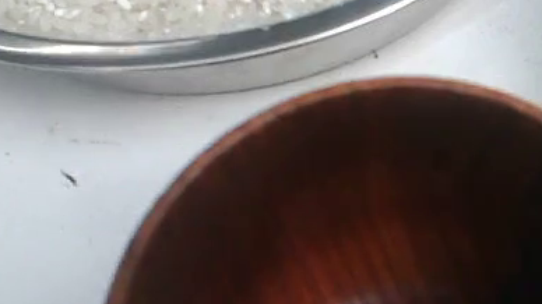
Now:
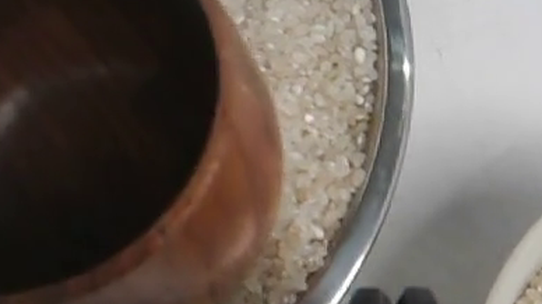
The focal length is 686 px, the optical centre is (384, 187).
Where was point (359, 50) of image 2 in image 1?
out of view
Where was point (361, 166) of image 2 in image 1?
out of view
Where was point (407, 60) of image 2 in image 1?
out of view
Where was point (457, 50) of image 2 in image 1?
out of view
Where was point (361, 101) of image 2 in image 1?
out of view
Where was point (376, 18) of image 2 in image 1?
out of view
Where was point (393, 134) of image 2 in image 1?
out of view
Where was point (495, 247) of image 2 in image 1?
out of view
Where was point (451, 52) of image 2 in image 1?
out of view
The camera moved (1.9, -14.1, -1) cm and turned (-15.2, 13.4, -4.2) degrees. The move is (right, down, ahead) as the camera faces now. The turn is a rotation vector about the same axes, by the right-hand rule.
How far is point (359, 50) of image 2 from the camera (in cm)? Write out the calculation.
Match in image 1: out of view, so can't triangulate
Estimated depth: about 18.9 cm
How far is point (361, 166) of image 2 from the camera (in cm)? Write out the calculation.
Match in image 1: out of view, so can't triangulate
Estimated depth: about 17.9 cm
